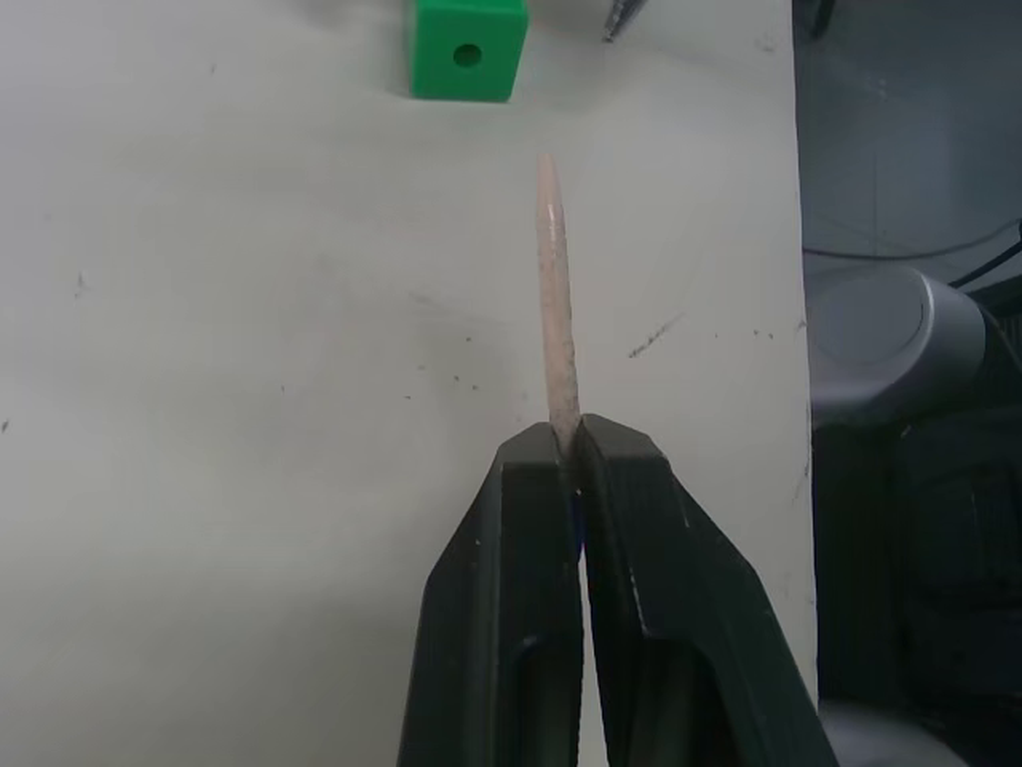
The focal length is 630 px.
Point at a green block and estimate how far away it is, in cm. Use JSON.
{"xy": [463, 40], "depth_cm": 15.8}
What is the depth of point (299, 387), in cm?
13.3
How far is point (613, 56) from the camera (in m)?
0.197
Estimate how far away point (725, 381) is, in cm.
15.5
